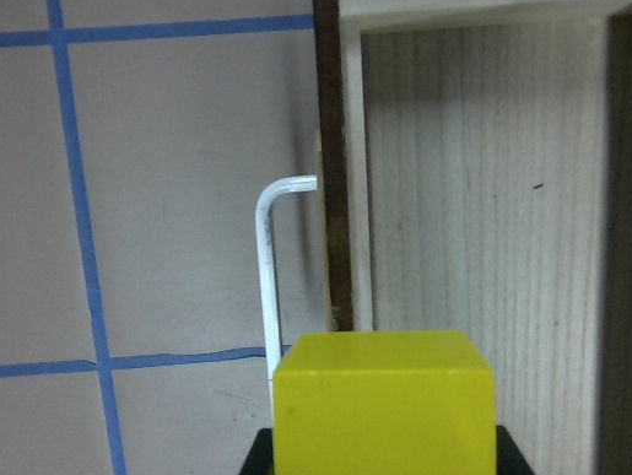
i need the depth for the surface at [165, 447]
45.4 cm
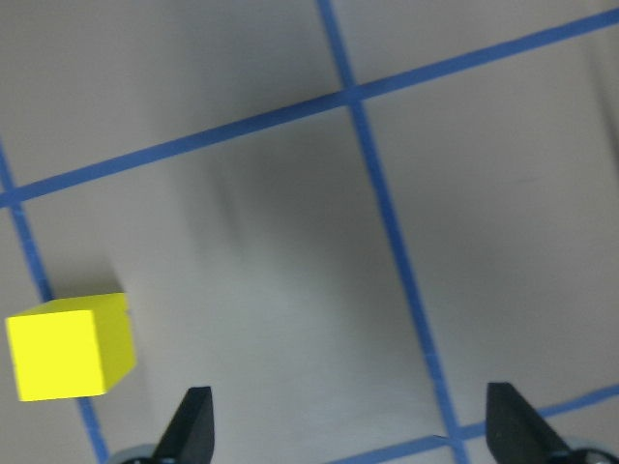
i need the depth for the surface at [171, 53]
29.4 cm
